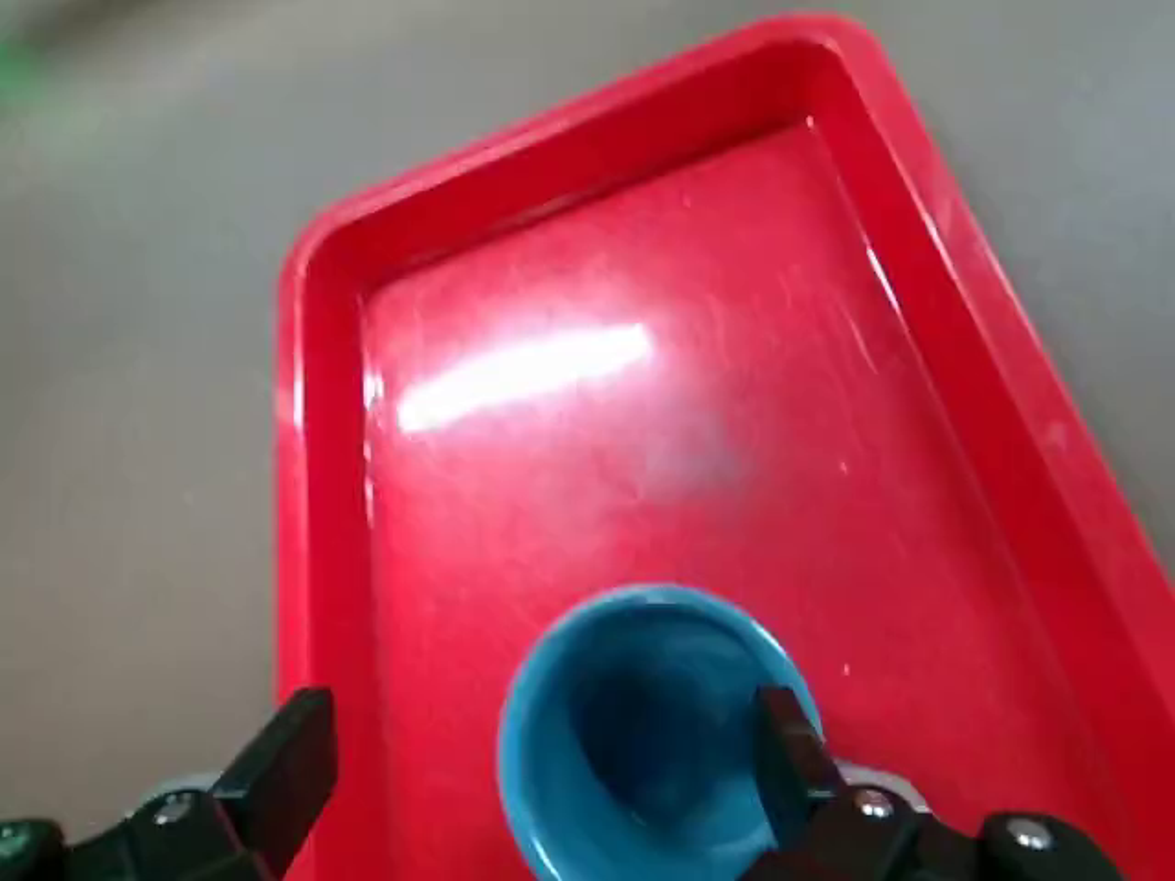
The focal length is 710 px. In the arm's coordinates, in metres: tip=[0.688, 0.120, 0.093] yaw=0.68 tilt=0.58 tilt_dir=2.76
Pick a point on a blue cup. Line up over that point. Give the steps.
Blue cup: at (643, 744)
Where the gripper would land: (633, 702)
Error right in the picture ≈ 0.001 m
Error up in the picture ≈ -0.011 m
Picture right, in the arm's axes = (cos(yaw), sin(yaw)) = (cos(0.68), sin(0.68)) = (0.778, 0.629)
Picture up, in the arm's axes = (-sin(yaw), cos(yaw)) = (-0.629, 0.778)
Move = error right * picture right + error up * picture up = 0.001 * (0.778, 0.629) + (-0.011) * (-0.629, 0.778) = (0.008, -0.008) m
Target = tip + move = (0.688, 0.120) + (0.008, -0.008) = (0.696, 0.112) m
Length of the move = sqrt(0.008^2 + (-0.008)^2) = 0.011 m
Lined up to begin with (within 0.02 m)? 0.011 < 0.02, so yes
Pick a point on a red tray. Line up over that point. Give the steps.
Red tray: at (549, 441)
Where the gripper would land: (633, 702)
Error right in the picture ≈ -0.034 m
Error up in the picture ≈ 0.097 m
Picture right, in the arm's axes = (cos(yaw), sin(yaw)) = (cos(0.68), sin(0.68)) = (0.778, 0.629)
Picture up, in the arm's axes = (-sin(yaw), cos(yaw)) = (-0.629, 0.778)
Move = error right * picture right + error up * picture up = -0.034 * (0.778, 0.629) + 0.097 * (-0.629, 0.778) = (-0.087, 0.054) m
Target = tip + move = (0.688, 0.120) + (-0.087, 0.054) = (0.601, 0.174) m
Length of the move = sqrt((-0.087)^2 + 0.054^2) = 0.102 m
Lined up to begin with (within 0.02 m)? 0.102 >= 0.02, so no
